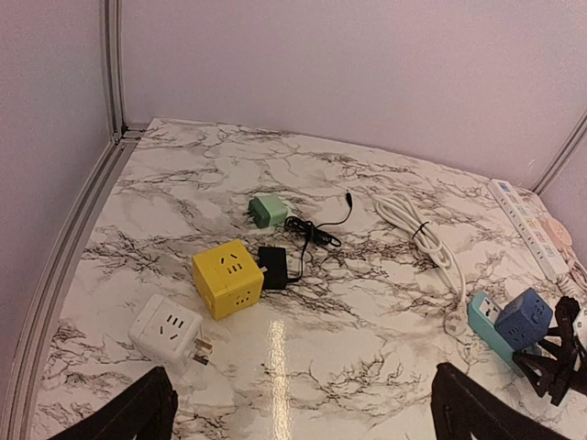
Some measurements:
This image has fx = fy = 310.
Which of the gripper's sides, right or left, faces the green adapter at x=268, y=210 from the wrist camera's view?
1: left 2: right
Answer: 1
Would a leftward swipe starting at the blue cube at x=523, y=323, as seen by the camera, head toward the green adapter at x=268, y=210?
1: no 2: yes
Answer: 2
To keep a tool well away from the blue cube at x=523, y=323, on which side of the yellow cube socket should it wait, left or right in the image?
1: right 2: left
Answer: 2
